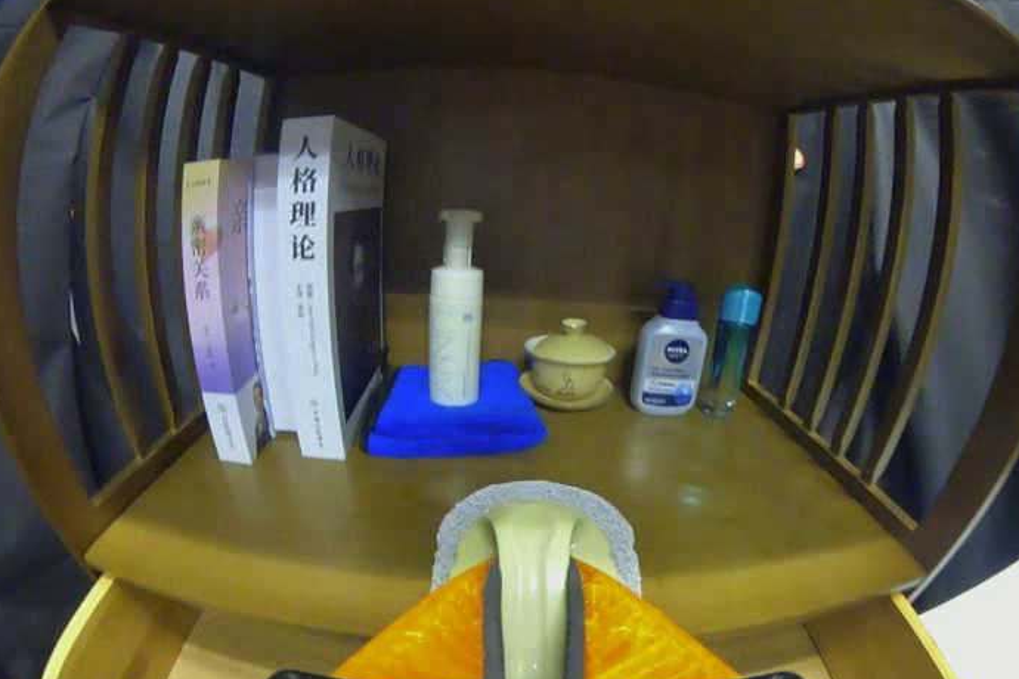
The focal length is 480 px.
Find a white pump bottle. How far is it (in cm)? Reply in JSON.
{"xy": [454, 276], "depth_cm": 36.6}
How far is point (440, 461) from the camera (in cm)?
34.4
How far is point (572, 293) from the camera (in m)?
0.479
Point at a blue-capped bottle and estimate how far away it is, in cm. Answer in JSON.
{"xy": [743, 298], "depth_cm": 39.5}
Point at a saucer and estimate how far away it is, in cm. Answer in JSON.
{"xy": [604, 391], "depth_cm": 44.3}
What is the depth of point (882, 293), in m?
0.290
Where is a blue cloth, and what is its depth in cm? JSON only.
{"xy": [421, 428], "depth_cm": 34.8}
